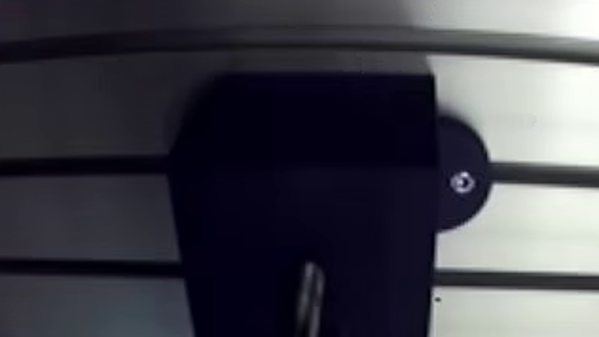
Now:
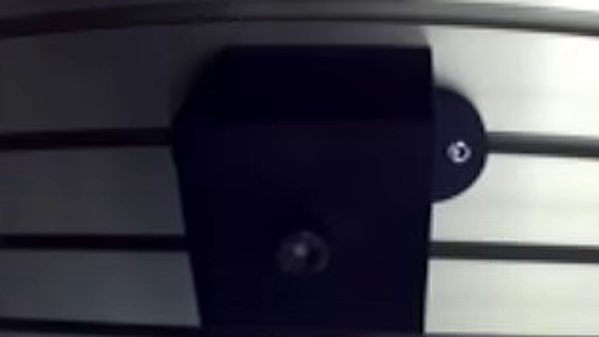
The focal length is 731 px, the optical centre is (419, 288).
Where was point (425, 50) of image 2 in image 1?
[428, 78]
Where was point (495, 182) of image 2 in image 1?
[501, 212]
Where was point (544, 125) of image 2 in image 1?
[554, 156]
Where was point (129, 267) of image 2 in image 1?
[130, 293]
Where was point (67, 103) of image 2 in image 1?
[63, 130]
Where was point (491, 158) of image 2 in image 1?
[497, 187]
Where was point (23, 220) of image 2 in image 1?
[22, 245]
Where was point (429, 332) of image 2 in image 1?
out of view
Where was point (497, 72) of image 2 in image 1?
[505, 102]
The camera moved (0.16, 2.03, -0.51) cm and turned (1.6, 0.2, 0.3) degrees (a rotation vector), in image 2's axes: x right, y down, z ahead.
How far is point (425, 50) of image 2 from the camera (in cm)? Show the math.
Match in image 1: (428, 78)
Lens distortion: too large to triangulate
Estimated depth ≈ 24.4 cm
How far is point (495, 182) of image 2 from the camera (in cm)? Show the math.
Match in image 1: (501, 212)
Lens distortion: small
With the camera's turn undone = (501, 212) rotated by (-1.6, -0.2, -0.3) degrees = (498, 232)
Parallax in y = 232 − 182 = 50 px
Pixels from centre = 232 − 288 = -56 px
Depth = (focal length × move down − pixels from centre × move ahead) / parallax = (731 × 2.03 − (-56) × (-0.51)) / 50 = (1483.93 − 28.56) / 50 = 1455.37 / 50 = 29.1 cm
